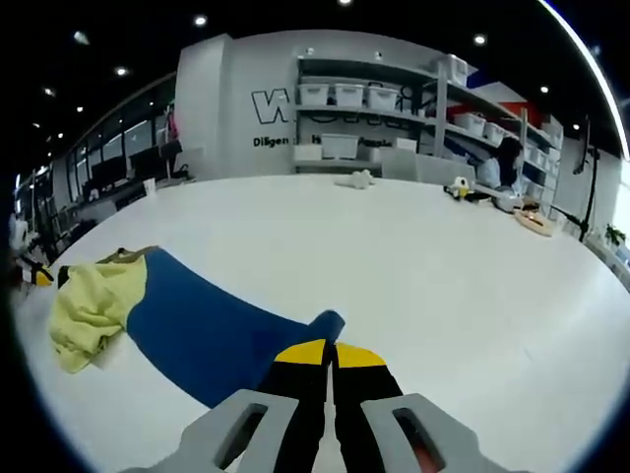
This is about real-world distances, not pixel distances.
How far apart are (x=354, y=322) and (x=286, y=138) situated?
8.454 ft

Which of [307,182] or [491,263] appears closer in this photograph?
[491,263]

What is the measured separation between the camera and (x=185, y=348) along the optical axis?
14.8cm

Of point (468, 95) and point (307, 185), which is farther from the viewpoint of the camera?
point (468, 95)

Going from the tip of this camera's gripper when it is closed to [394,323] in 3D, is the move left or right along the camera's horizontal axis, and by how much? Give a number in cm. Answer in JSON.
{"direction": "right", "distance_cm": 6.1}

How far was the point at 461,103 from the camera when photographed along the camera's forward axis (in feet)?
6.528

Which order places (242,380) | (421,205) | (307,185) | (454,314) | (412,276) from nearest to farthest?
(242,380), (454,314), (412,276), (421,205), (307,185)

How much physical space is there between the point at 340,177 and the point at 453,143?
2.627 m

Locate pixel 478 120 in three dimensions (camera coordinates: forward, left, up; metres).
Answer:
(1.628, -1.811, 1.504)

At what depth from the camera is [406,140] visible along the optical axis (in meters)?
1.846

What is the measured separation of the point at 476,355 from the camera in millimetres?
154

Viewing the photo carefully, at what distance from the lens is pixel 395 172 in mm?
1779

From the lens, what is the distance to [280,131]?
2.245m

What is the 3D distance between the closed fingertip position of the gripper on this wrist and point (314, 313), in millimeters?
94

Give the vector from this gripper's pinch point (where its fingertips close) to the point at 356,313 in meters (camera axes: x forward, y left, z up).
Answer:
(0.091, -0.022, -0.017)

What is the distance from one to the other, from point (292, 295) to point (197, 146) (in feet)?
8.784

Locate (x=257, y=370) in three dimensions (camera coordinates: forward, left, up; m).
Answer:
(0.143, 0.056, -0.100)

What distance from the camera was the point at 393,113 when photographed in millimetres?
1613

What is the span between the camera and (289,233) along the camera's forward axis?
39.0 cm

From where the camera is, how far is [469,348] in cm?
16.4

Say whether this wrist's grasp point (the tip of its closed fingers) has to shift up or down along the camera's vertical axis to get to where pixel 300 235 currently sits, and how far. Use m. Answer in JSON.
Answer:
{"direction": "up", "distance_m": 0.078}

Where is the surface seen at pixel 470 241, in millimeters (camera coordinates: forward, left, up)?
(383, -318, 12)

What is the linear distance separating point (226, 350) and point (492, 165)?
1.867 m

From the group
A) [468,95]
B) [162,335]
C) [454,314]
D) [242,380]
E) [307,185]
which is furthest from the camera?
[468,95]

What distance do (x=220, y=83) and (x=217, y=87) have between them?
0.203ft

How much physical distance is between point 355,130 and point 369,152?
46.7 centimetres

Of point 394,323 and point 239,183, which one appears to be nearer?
point 394,323
